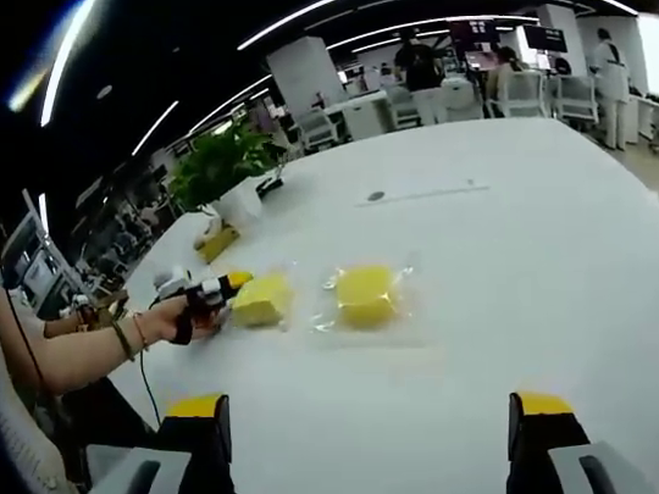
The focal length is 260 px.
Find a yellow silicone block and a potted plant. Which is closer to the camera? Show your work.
Yellow silicone block: at (364, 288), depth: about 32.4 cm
Potted plant: at (234, 155), depth: about 60.2 cm
Compare the depths: 32.4 < 60.2
Closer to the camera: yellow silicone block
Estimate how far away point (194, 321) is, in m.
0.377
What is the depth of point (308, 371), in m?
0.310
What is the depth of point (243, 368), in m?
0.346
